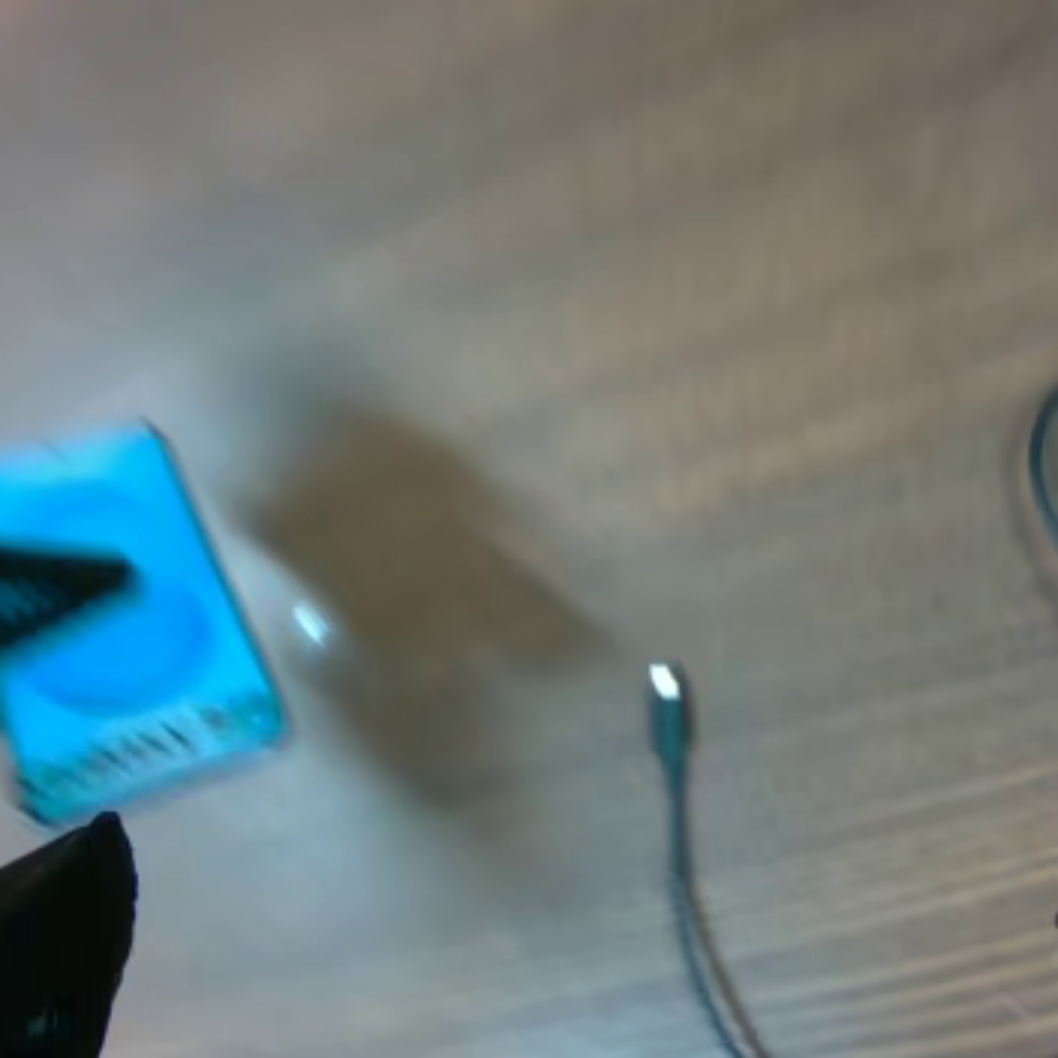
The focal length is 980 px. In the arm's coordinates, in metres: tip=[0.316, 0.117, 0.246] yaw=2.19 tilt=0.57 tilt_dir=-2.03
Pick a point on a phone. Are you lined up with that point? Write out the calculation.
Phone: at (118, 620)
Where the gripper would land: (824, 671)
Error right in the picture ≈ -0.197 m
Error up in the picture ≈ 0.018 m
Picture right, in the arm's axes = (cos(yaw), sin(yaw)) = (cos(2.19), sin(2.19)) = (-0.580, 0.814)
Picture up, in the arm's axes = (-sin(yaw), cos(yaw)) = (-0.814, -0.580)
Move = error right · picture right + error up · picture up = -0.197 · (-0.580, 0.814) + 0.018 · (-0.814, -0.580) = (0.100, -0.171) m
Goal = tip + move = (0.316, 0.117) + (0.100, -0.171) = (0.416, -0.054) m
Distance to move = √(0.100² + (-0.171)²) = 0.198 m
Lined up (within 0.02 m)? 0.198 ≥ 0.02, so no
